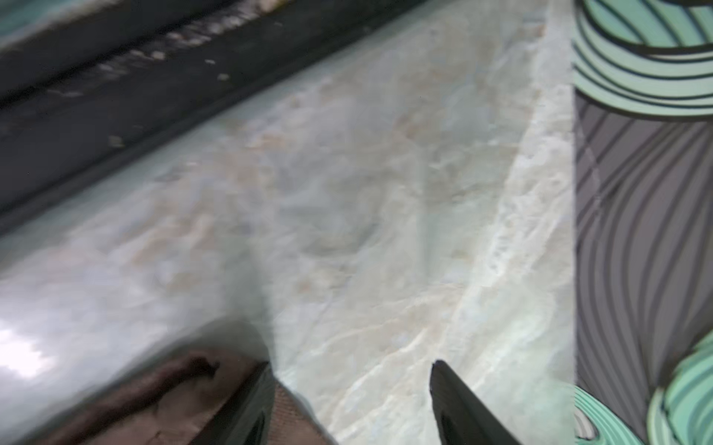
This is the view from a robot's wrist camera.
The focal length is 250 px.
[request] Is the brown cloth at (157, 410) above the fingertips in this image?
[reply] no
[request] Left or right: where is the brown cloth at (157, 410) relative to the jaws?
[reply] left
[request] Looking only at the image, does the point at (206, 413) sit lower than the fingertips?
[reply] yes
